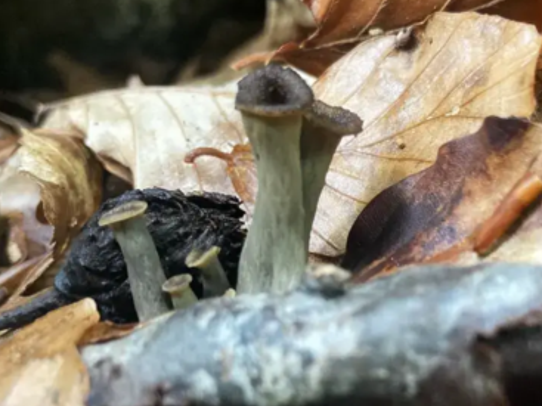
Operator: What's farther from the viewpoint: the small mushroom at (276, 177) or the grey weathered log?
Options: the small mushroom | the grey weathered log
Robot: the small mushroom
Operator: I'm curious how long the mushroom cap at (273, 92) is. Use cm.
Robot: 1.1 cm.
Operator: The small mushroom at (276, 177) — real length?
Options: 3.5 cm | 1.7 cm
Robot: 3.5 cm
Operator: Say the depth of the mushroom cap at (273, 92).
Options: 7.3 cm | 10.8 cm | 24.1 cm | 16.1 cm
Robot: 16.1 cm
